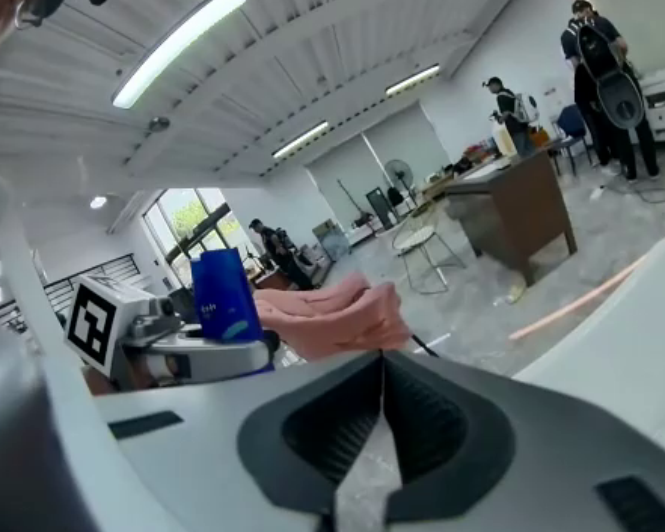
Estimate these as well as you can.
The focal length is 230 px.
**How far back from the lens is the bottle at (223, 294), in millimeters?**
214 mm.

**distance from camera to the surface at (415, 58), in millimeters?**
3052 mm.

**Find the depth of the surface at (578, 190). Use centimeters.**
140.5 cm.

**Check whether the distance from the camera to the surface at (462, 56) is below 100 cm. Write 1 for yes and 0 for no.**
0

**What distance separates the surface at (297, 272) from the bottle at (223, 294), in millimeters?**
3863 mm.

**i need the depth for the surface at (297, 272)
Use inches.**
159.2 in.

